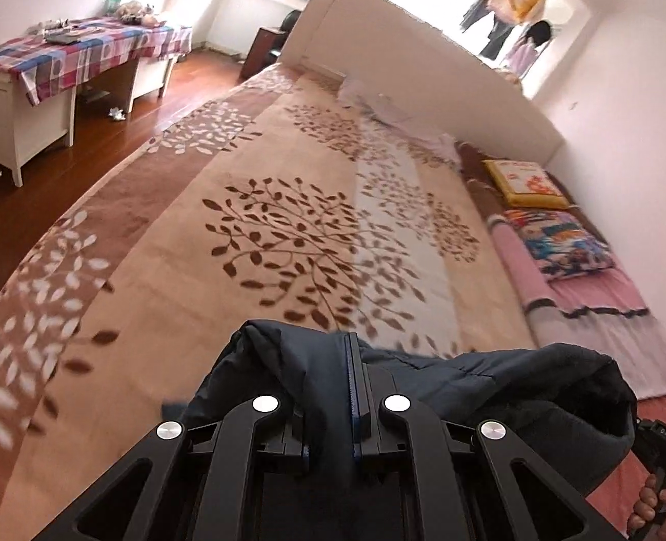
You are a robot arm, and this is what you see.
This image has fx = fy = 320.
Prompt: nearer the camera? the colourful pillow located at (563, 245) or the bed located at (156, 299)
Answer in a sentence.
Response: Of the colourful pillow located at (563, 245) and the bed located at (156, 299), the lower depth value goes to the bed.

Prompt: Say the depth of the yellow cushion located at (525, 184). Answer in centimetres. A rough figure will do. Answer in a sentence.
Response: The yellow cushion located at (525, 184) sits 124 cm from the camera.

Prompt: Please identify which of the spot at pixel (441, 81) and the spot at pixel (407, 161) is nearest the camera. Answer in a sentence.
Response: Depth-wise, of the spot at pixel (441, 81) and the spot at pixel (407, 161), the nearer is the spot at pixel (407, 161).

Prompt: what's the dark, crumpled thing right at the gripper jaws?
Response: It's a piece of dark grey or black fabric, probably a garment.

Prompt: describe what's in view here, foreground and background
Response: A black gripper is up close at the bottom, with dark fabric bunched up at its jaws. Behind it is a large bed with a tan and brown leaf-patterned cover, with cushions on pink bedding along the right. There's a table with a plaid cloth on a wood floor at the back left, and clothes hanging by a bright window at the top right.

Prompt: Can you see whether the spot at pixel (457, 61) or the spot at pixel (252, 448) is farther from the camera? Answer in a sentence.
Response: In terms of distance to the camera, between the spot at pixel (457, 61) and the spot at pixel (252, 448) the larger belongs to the spot at pixel (457, 61).

